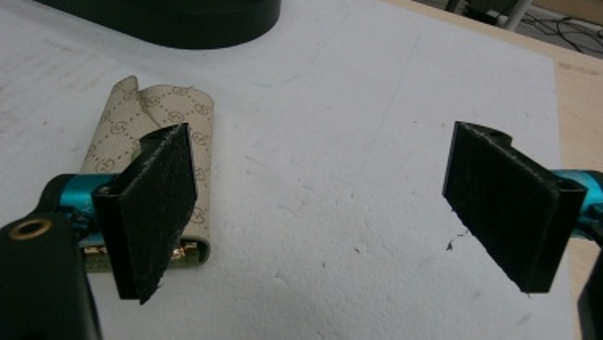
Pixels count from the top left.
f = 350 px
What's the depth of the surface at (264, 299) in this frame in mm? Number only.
158
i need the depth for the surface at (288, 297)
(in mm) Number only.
160
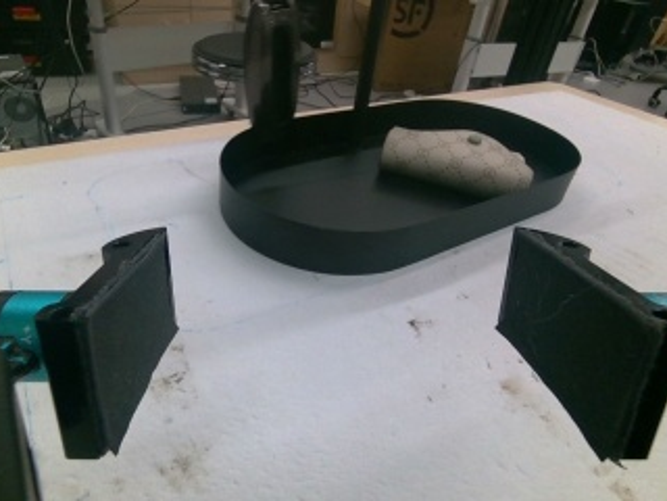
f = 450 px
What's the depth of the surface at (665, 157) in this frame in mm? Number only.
472
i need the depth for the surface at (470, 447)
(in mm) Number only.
182
